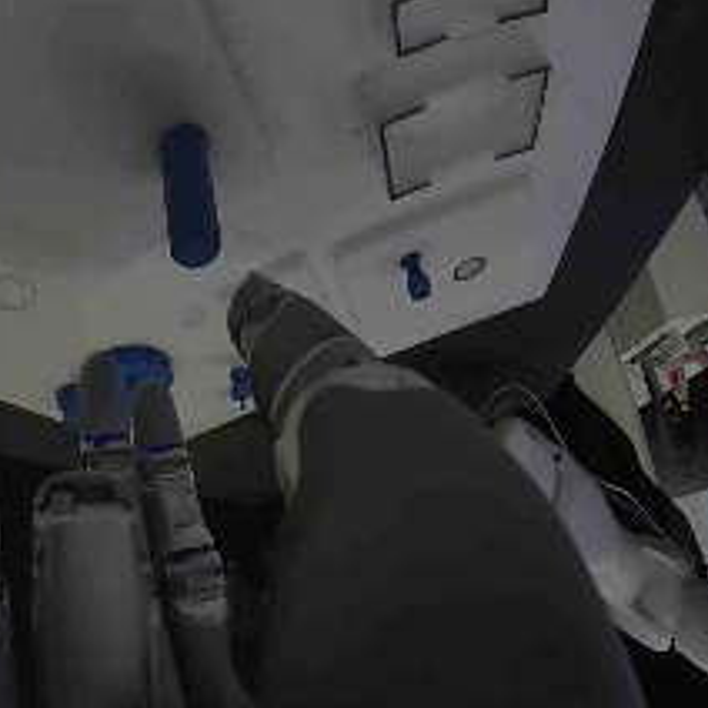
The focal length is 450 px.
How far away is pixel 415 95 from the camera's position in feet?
0.511

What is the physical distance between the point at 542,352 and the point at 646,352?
1435 millimetres

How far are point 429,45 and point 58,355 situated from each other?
22.4 cm

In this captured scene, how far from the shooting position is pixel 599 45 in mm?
174

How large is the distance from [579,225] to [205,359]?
268 millimetres

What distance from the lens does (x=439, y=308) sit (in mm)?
336

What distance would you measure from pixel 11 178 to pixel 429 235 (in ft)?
0.646

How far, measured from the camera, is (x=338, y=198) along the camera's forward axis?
210 mm

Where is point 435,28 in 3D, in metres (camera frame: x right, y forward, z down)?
(0.029, 0.139, -0.086)

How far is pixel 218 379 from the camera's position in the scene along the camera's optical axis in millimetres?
321

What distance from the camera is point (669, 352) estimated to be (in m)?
1.594

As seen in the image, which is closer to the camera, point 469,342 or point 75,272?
point 75,272

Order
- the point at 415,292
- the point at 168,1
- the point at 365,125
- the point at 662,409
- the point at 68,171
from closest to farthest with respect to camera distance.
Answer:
the point at 168,1, the point at 68,171, the point at 365,125, the point at 415,292, the point at 662,409

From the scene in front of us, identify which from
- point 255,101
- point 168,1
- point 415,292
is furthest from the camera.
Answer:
point 415,292

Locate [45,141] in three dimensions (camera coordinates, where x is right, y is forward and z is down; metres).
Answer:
(-0.091, 0.114, -0.057)

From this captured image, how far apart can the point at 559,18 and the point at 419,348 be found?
0.889 feet

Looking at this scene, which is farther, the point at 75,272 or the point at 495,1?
the point at 75,272

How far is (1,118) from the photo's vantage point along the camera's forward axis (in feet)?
0.330

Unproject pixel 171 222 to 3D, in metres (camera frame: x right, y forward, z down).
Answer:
(-0.053, 0.127, -0.033)

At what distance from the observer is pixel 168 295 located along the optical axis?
223mm

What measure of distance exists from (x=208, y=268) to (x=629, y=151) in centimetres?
24.9

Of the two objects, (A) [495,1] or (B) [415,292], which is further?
(B) [415,292]

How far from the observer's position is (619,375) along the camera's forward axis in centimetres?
157.7
